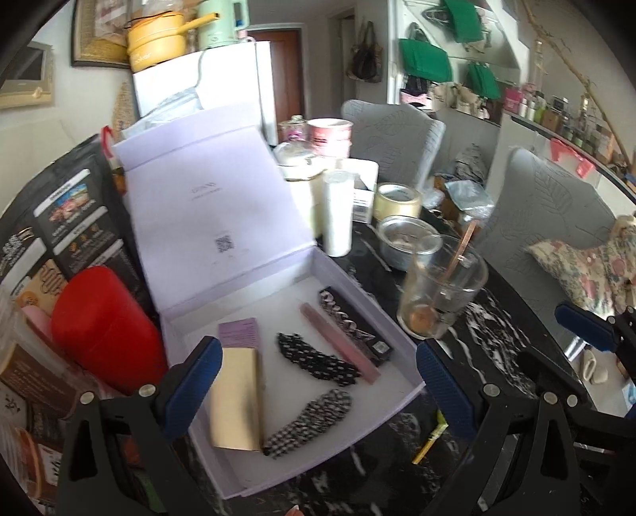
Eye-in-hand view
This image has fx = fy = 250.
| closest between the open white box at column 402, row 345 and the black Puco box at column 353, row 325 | The open white box. |
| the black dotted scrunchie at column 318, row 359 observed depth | 9.6 inches. |
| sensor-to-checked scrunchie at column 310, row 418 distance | 7.8 inches. |
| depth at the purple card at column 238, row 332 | 10.9 inches. |
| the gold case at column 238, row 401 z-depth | 7.3 inches. |
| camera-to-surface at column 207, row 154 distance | 12.0 inches. |
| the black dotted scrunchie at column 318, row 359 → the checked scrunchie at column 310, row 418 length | 2.5 inches. |
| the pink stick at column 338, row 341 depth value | 10.8 inches. |
